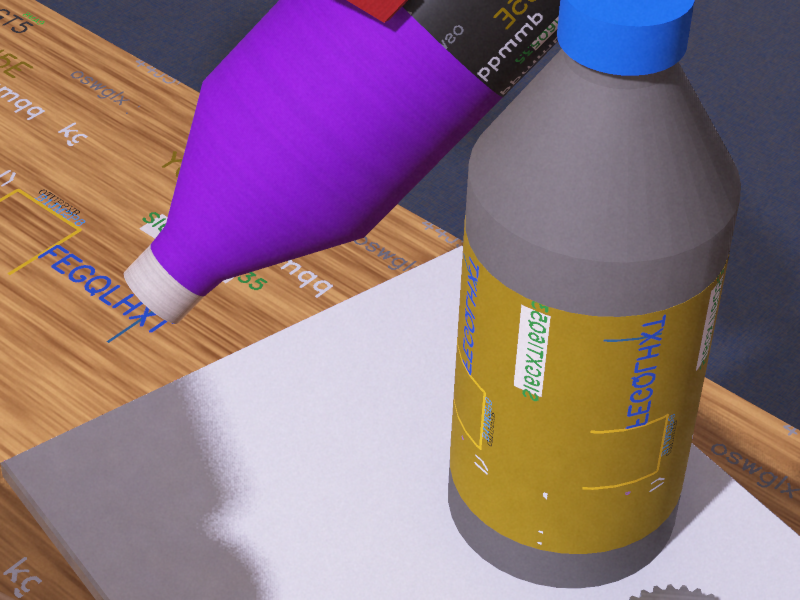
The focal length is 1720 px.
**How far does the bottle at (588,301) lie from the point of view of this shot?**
around 40.6 centimetres

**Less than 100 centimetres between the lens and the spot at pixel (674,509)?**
yes

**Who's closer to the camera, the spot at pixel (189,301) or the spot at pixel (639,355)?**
the spot at pixel (639,355)

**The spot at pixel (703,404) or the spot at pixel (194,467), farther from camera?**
the spot at pixel (703,404)

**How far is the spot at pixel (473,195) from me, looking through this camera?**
around 41.6 centimetres

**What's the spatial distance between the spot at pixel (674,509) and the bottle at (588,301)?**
around 10.1 centimetres

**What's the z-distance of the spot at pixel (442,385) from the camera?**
around 53.6 centimetres

